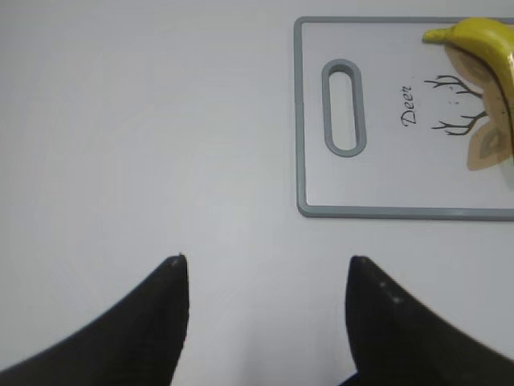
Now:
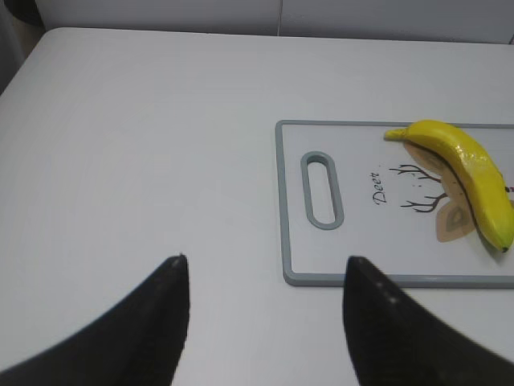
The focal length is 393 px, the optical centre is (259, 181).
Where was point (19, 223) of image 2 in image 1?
[22, 146]
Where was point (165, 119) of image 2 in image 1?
[167, 16]
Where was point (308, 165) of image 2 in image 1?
[330, 76]
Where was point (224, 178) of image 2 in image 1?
[235, 93]
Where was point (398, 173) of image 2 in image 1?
[434, 86]
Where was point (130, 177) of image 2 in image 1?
[132, 92]
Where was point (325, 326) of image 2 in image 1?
[338, 259]
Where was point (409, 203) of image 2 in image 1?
[442, 124]
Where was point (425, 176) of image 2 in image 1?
[464, 90]
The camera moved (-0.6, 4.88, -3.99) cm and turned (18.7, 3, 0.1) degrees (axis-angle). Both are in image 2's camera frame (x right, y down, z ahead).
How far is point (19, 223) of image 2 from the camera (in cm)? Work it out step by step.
In image 1: (22, 146)
Lens distortion: small
With the camera's turn undone = (22, 146) rotated by (-18.7, -3, -0.1) degrees = (-14, 278)
Shift in y = 278 - 223 = 55 px
Pixels from centre = 278 - 181 = 97 px
Depth = (focal length * move down - pixels from centre * move ahead) / shift = (393 * 4.88 - 97 * (-3.99)) / 55 = (1917.84 - (-387.03)) / 55 = 2304.87 / 55 = 41.9 cm
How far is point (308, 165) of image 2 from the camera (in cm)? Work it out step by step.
In image 1: (330, 76)
Lens distortion: small
With the camera's turn undone = (330, 76) rotated by (-18.7, -3, -0.1) degrees = (307, 207)
Shift in y = 207 - 165 = 42 px
Pixels from centre = 207 - 181 = 26 px
Depth = (focal length * move down - pixels from centre * move ahead) / shift = (393 * 4.88 - 26 * (-3.99)) / 42 = (1917.84 - (-103.74)) / 42 = 2021.58 / 42 = 48.1 cm
